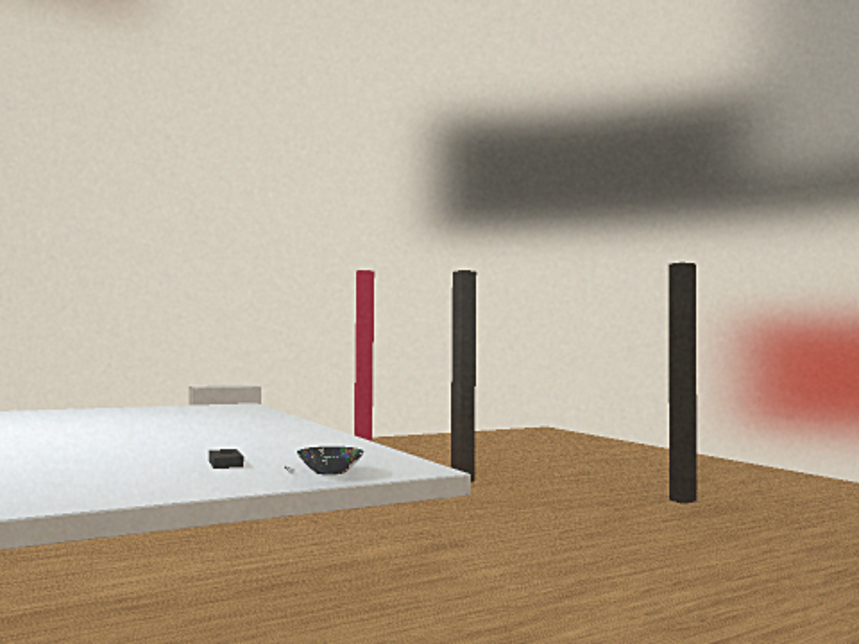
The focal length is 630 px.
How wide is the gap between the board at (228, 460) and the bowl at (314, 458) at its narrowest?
about 8 cm
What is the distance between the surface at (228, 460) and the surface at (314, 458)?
about 14 cm
